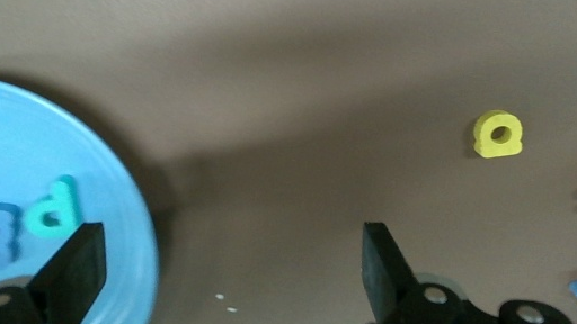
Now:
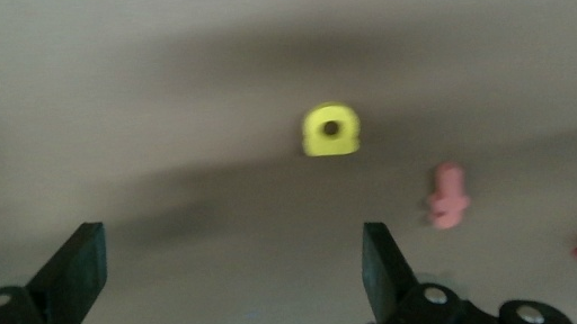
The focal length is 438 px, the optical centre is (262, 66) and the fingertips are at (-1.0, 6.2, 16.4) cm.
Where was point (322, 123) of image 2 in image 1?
[492, 129]
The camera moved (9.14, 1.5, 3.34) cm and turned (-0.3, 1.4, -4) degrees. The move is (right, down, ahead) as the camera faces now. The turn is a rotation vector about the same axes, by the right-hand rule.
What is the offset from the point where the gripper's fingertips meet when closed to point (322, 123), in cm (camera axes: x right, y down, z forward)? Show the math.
In image 1: (492, 129)
Lens distortion: small
Corrected for the turn = (492, 129) rotated by (0.3, -1.4, 4) degrees = (474, 141)
Shift in x = 474 - 322 = 152 px
Pixels from centre = 474 - 262 = 212 px
Depth = (focal length · move right - pixels from centre · move ahead) / shift = (438 · 9.14 - 212 · 3.34) / 152 = (4003.32 - 708.08) / 152 = 3295.24 / 152 = 21.7 cm
Right of the camera = (x - centre x) · depth / focal length = (322 - 262) · 21.7 / 438 = 3.0 cm
Down from the camera = (y - centre y) · depth / focal length = (123 - 66) · 21.7 / 438 = 2.8 cm
Offset = (right, down, depth) - fingertips = (3.0, 2.8, 21.7) - (-1.0, 6.2, 16.4) = (4.0, -3.4, 5.3) cm
Between the fingers? no
